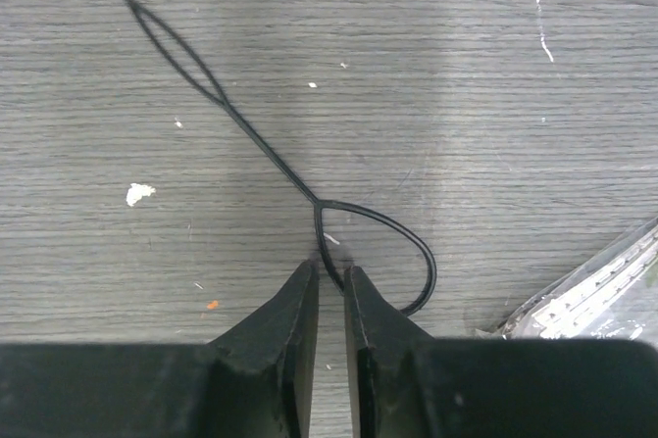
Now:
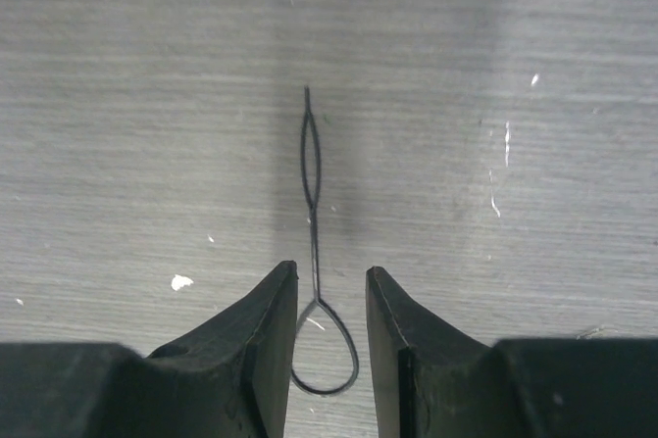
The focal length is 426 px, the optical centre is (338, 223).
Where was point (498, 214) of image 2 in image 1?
[551, 58]
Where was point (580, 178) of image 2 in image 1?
[644, 2]
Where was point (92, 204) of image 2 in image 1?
[3, 83]
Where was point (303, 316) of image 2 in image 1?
[311, 226]
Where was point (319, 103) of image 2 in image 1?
out of view
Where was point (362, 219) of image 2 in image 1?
[381, 76]
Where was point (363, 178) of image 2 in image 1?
[379, 18]
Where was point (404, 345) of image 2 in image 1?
on the gripper
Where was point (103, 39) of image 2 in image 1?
out of view
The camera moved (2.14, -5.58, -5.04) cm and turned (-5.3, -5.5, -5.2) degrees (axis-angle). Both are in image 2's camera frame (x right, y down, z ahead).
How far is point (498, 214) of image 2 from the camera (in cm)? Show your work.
In image 1: (551, 58)
Lens distortion: small
Corrected for the turn = (551, 58) rotated by (5.3, 5.5, 5.2) degrees = (633, 24)
Disparity in y = 24 − 214 = -190 px
Pixels from centre = 24 − 223 = -199 px
Depth = (focal length × move down − pixels from centre × move ahead) / disparity = (426 × (-5.58) − (-199) × (-5.04)) / (-190) = (-2377.08 − 1002.96) / (-190) = -3380.04 / (-190) = 17.8 cm
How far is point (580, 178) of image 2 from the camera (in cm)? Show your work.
In image 1: (644, 2)
Lens distortion: small
Corrected for the turn = (644, 2) rotated by (5.3, 5.5, 5.2) degrees = (755, -37)
Disparity in y = -37 − 178 = -215 px
Pixels from centre = -37 − 223 = -260 px
Depth = (focal length × move down − pixels from centre × move ahead) / disparity = (426 × (-5.58) − (-260) × (-5.04)) / (-215) = (-2377.08 − 1310.4) / (-215) = -3687.48 / (-215) = 17.2 cm
